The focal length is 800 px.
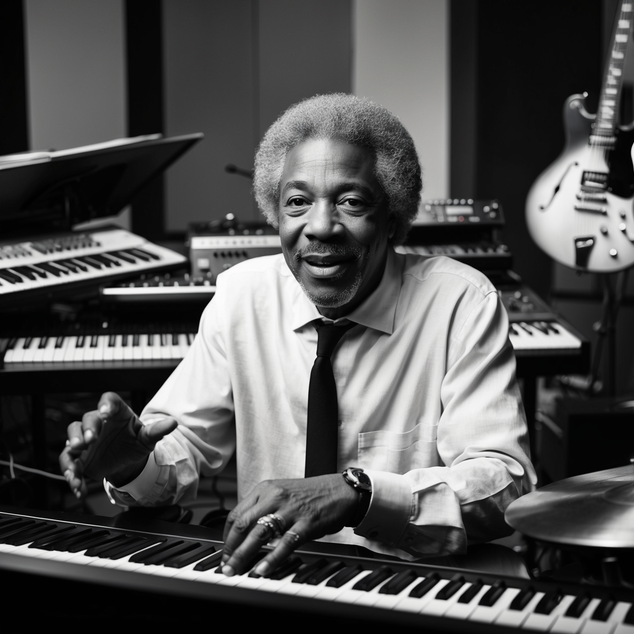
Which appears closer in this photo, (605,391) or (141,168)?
(141,168)

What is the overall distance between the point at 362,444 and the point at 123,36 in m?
4.20

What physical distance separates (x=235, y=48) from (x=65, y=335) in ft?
13.3

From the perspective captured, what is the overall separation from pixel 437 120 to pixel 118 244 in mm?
3096

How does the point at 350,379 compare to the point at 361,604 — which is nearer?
the point at 361,604

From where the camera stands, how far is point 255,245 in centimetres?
266

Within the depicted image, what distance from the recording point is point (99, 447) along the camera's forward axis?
4.37 feet

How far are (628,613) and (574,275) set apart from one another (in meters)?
4.14

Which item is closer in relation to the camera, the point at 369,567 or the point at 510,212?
the point at 369,567

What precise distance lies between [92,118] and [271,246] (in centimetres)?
266

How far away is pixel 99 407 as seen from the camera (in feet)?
4.03

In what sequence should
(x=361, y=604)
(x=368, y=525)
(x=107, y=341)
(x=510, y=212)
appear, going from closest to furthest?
(x=361, y=604) < (x=368, y=525) < (x=107, y=341) < (x=510, y=212)

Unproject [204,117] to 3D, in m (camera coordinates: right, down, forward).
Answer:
(-0.84, -1.48, 5.93)

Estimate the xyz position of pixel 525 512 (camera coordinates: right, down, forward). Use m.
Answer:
(0.25, 0.24, 0.97)

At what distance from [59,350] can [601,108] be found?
2166 millimetres

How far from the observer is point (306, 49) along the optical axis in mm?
5813

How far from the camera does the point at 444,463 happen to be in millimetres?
1601

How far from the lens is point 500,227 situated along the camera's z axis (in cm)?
284

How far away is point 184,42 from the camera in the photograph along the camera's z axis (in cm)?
580

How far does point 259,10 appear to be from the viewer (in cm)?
578

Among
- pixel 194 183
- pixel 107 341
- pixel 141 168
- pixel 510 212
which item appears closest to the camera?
pixel 107 341

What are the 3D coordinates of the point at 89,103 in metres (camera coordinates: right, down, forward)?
(-1.36, -1.28, 4.78)

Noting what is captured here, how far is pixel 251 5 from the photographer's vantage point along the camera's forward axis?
228 inches
